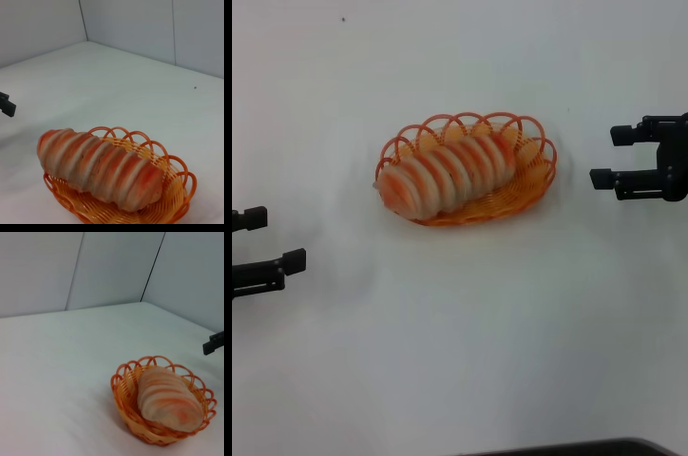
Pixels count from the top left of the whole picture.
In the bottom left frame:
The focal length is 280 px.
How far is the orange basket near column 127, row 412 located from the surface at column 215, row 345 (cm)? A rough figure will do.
23 cm
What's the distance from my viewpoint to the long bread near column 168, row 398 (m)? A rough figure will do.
0.30 m
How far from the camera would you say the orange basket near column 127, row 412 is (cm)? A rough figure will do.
32 cm
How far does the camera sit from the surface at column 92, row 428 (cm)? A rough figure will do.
32 cm
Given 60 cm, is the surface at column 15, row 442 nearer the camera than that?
yes
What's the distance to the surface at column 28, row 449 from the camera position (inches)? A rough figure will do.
11 in
